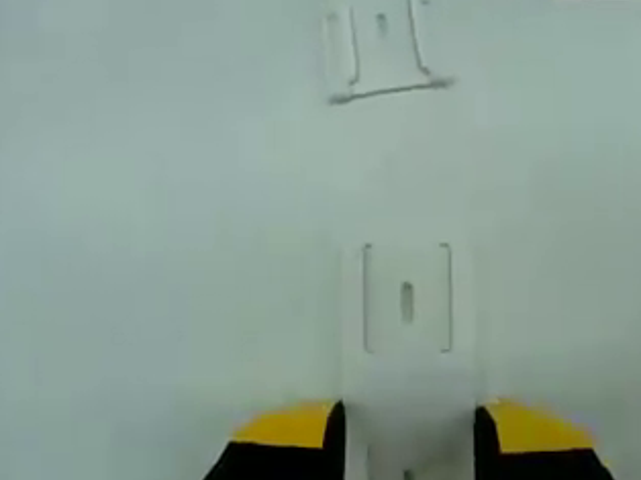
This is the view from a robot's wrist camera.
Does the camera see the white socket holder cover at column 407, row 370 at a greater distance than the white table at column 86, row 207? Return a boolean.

False

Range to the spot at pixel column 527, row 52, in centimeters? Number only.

12.0

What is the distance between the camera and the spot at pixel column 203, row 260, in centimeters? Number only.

14.4

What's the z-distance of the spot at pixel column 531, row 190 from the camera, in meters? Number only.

0.119

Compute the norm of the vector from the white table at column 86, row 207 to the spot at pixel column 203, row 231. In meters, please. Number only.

0.059

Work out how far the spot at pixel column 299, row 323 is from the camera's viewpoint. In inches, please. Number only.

5.3

